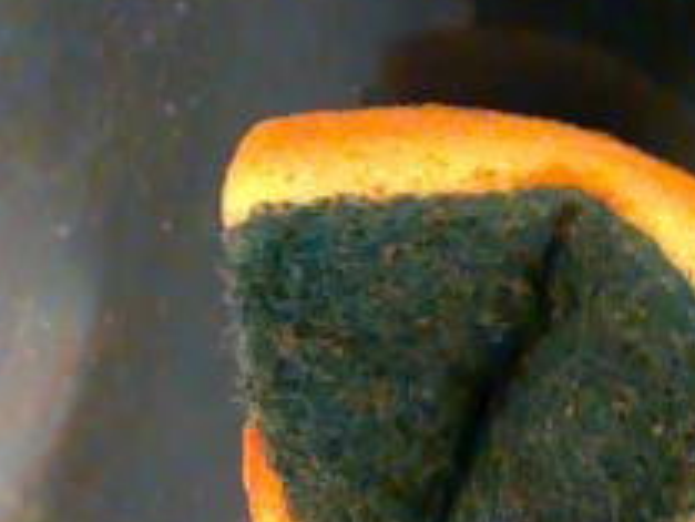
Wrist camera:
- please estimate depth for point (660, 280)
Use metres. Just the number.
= 0.086
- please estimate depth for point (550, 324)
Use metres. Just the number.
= 0.088
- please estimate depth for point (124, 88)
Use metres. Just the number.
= 0.146
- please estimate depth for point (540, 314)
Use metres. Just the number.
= 0.089
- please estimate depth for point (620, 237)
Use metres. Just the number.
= 0.087
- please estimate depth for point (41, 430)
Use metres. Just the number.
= 0.166
